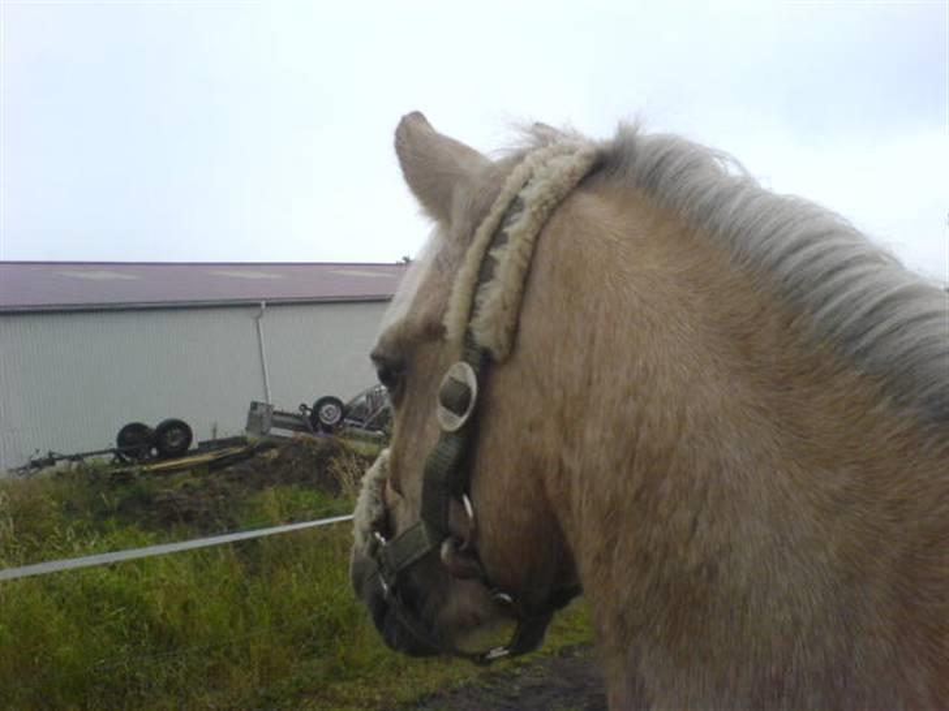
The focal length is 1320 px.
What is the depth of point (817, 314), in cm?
111.4
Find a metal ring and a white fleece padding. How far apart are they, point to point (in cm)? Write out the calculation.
Metal ring: at (472, 387), depth: about 127.2 cm
White fleece padding: at (518, 250), depth: about 127.4 cm
Offset across the image: about 13.9 cm
Depth offset = 127.4 - 127.2 = 0.2 cm
Straight-line distance = sqrt(offset across the image^2 + depth offset^2) = sqrt(13.9^2 + 0.2^2) = 13.9 cm
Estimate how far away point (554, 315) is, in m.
1.240
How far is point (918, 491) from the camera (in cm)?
103.5
